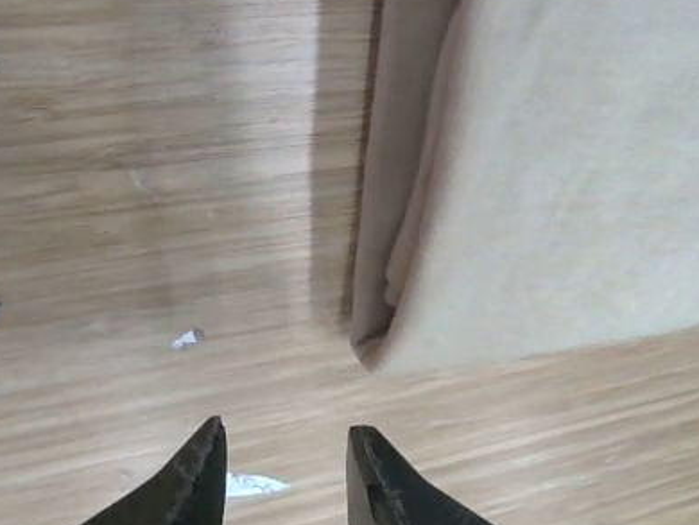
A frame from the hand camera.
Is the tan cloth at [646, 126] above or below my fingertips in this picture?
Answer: In the picture, the tan cloth at [646, 126] is above the fingertips.
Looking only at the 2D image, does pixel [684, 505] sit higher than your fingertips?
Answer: No.
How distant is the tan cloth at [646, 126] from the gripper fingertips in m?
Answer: It measures 0.106 metres.
